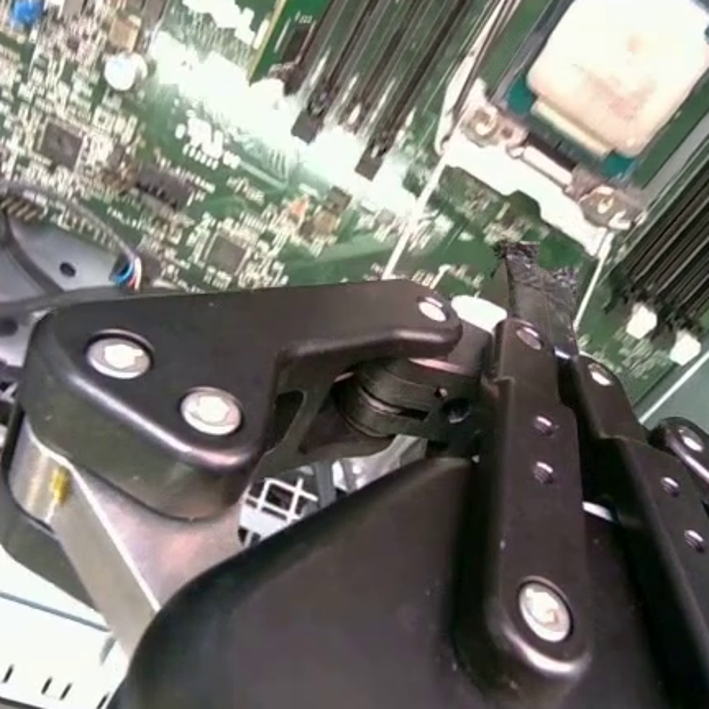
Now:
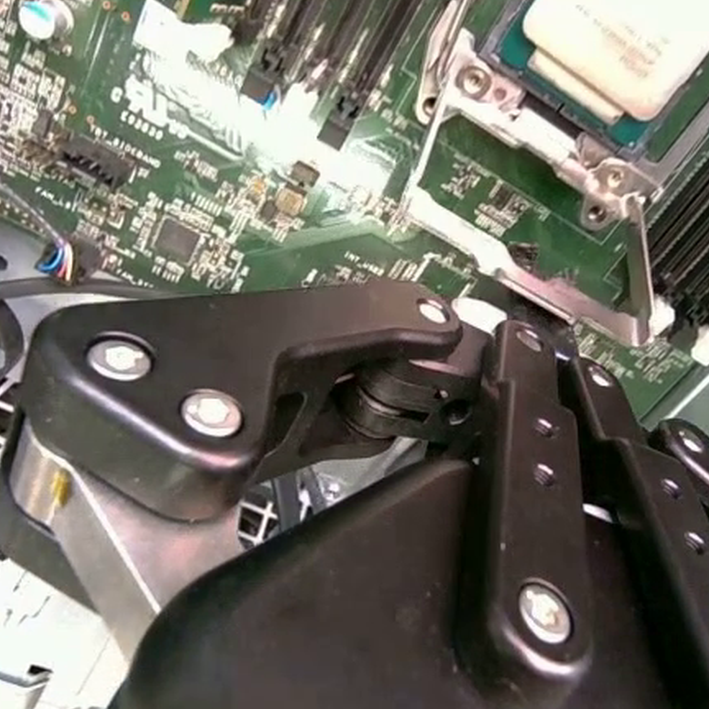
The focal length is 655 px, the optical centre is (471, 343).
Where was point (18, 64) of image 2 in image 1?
[99, 107]
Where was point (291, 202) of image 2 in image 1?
[326, 222]
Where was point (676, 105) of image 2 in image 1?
[658, 143]
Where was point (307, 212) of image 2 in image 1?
[340, 230]
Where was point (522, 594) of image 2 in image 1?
on the gripper
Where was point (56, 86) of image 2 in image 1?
[129, 124]
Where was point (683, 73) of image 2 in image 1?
[663, 116]
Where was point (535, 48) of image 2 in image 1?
[537, 96]
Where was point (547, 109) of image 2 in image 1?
[546, 146]
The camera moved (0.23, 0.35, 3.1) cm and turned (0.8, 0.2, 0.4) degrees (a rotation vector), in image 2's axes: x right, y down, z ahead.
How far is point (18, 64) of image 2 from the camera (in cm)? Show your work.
Same point in image 1: (99, 107)
Lens distortion: too large to triangulate
Depth ≈ 16.6 cm
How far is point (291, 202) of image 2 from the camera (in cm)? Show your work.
Same point in image 1: (326, 222)
Lens distortion: small
With the camera's turn undone = (326, 222) rotated by (-0.8, -0.2, -0.4) degrees = (323, 232)
Parallax in x = 323 - 291 = 32 px
Pixels from centre = 323 - 471 = -148 px
Depth = (focal length · move right - pixels from centre · move ahead) / parallax = (655 · 0.23 - (-148) · 3.1) / 32 = (150.65 - (-458.8)) / 32 = 609.45 / 32 = 19.0 cm
